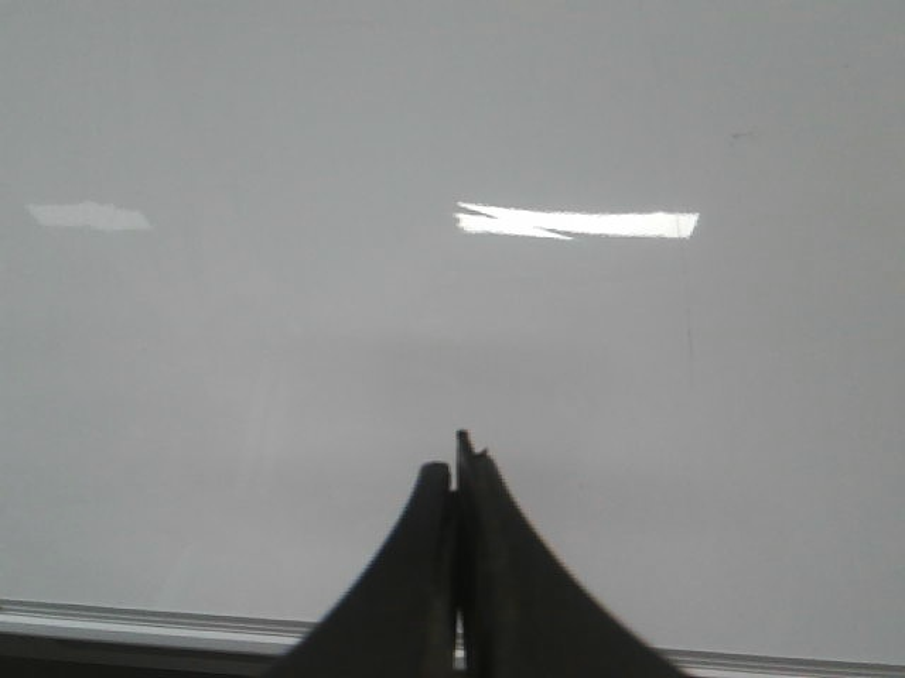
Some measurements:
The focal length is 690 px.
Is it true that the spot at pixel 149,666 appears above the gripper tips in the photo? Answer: No.
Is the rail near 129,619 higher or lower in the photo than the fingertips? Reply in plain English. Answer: In the photo, the rail near 129,619 appears lower than the fingertips.
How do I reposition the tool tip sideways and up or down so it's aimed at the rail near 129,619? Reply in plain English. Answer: For a straight-on approach to the rail near 129,619, shift the end effector 172 mm to the left and 205 mm down.
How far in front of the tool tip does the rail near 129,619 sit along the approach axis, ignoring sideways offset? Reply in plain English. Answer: To be level with the rail near 129,619, the gripper must still advance 192 mm.
